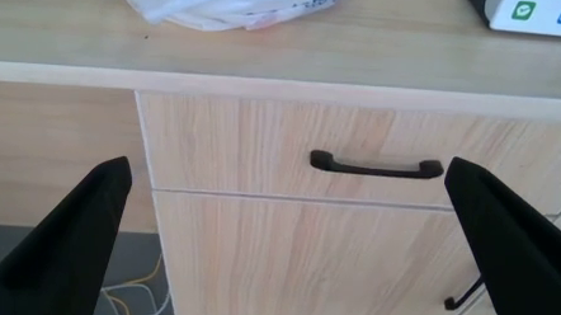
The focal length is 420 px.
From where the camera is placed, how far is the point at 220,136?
36.8cm

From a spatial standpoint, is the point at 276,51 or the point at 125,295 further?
the point at 125,295

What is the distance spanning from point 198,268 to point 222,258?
4.3 centimetres

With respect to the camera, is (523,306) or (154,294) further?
(154,294)

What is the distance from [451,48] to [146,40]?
0.273 m

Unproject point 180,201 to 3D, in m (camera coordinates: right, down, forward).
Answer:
(-0.104, 0.046, 0.431)

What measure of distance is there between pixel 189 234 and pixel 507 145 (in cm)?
33.6

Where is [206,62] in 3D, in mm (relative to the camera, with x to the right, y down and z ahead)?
(-60, -75, 338)

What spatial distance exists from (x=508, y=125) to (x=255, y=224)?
0.862ft

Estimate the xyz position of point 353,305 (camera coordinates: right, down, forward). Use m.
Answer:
(0.108, 0.220, 0.614)

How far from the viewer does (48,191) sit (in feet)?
3.712

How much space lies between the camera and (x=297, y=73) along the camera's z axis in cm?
34.2

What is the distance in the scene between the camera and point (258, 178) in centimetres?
40.8

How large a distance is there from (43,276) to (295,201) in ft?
1.181

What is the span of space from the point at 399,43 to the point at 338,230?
0.208 metres

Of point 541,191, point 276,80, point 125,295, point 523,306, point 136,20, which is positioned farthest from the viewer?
point 125,295

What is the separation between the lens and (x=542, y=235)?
9.9cm

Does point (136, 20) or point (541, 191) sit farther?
point (541, 191)

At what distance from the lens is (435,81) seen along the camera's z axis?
356 millimetres

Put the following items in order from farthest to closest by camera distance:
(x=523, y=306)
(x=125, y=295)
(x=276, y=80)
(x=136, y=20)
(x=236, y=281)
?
1. (x=125, y=295)
2. (x=236, y=281)
3. (x=136, y=20)
4. (x=276, y=80)
5. (x=523, y=306)

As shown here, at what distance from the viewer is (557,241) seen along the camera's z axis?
9.5cm

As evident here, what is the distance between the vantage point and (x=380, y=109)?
1.150 ft

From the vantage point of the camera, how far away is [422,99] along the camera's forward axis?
1.135 feet
